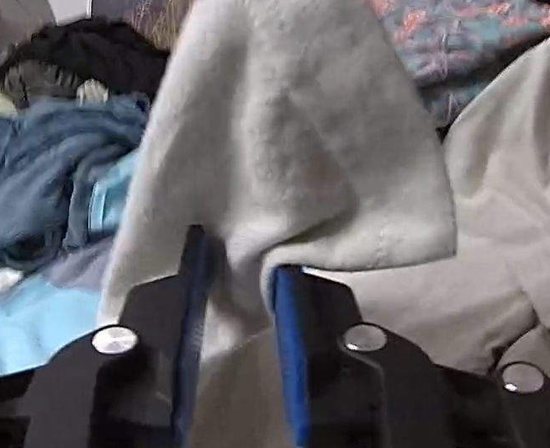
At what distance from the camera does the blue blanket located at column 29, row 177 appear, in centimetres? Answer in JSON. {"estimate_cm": 75.4}
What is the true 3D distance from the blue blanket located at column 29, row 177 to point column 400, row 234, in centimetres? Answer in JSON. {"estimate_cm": 77.3}
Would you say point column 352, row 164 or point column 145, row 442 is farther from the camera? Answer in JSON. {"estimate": "point column 352, row 164"}
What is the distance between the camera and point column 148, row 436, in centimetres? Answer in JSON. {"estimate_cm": 7.5}
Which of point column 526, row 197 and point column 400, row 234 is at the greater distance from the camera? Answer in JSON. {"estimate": "point column 526, row 197"}
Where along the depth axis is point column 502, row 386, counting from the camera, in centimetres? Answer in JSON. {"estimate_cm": 7.5}
